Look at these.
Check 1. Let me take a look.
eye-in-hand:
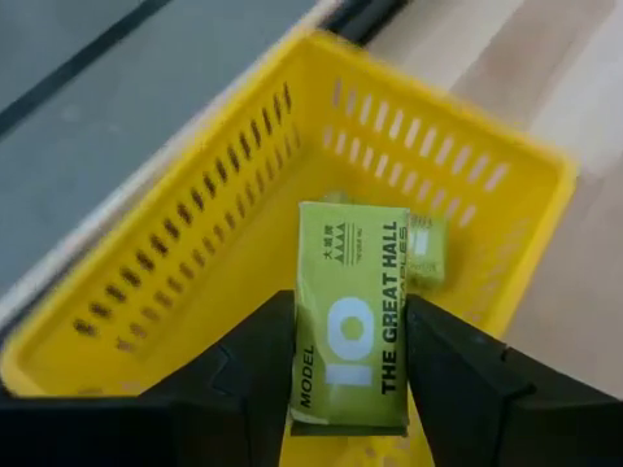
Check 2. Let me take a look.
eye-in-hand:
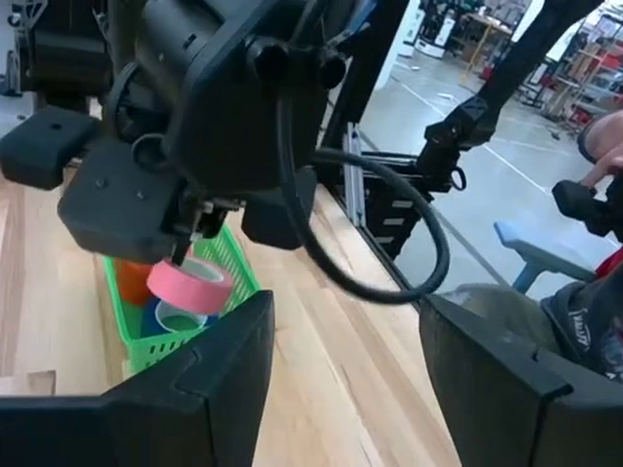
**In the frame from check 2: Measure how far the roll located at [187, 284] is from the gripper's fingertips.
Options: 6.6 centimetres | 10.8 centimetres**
10.8 centimetres

